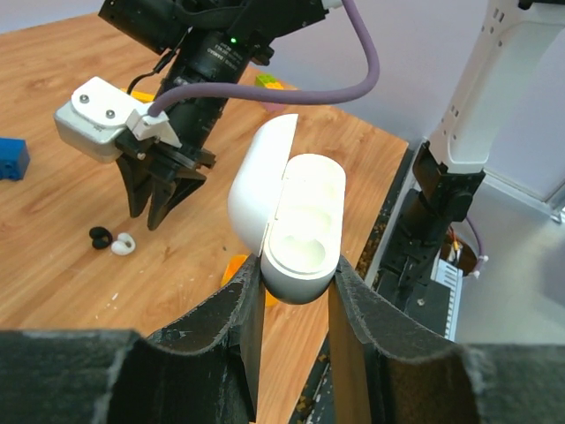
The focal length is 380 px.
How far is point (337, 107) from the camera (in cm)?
84.3
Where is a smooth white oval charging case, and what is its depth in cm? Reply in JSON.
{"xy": [285, 199], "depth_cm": 11.8}
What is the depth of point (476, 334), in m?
0.486
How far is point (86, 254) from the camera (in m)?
0.409
